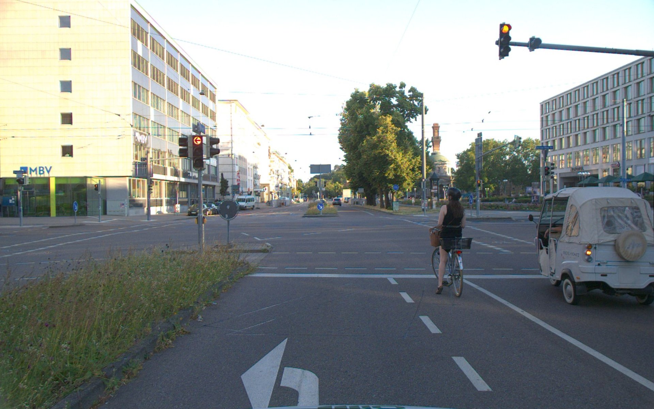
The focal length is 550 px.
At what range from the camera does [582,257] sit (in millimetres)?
8204

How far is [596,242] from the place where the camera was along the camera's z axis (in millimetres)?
8014

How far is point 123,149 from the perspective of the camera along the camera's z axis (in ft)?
195

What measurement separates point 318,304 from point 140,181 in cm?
6085

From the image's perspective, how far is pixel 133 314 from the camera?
235 inches

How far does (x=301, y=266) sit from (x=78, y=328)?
8.53 meters

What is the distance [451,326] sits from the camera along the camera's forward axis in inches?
270

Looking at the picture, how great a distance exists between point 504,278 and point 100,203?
54473mm

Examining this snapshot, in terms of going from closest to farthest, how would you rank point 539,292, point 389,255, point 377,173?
point 539,292
point 389,255
point 377,173

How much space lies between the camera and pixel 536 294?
369 inches

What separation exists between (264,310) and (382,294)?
229cm

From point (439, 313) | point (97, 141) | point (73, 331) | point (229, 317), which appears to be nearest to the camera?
point (73, 331)

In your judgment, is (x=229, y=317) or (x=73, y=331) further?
(x=229, y=317)

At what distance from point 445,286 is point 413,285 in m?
1.02

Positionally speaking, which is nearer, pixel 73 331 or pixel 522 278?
pixel 73 331

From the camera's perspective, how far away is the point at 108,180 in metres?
59.7

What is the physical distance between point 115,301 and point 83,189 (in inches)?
2366

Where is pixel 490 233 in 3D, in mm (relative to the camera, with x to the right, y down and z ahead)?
(6865, 1340, 23905)

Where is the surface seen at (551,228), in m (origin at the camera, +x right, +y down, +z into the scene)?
(3.80, 0.45, 9.52)

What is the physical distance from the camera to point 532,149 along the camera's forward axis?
3609 centimetres

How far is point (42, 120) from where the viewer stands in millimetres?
59297

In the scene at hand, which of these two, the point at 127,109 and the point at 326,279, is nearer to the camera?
the point at 326,279

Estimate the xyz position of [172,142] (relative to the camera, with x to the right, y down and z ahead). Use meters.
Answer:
(-22.08, -7.74, 76.15)
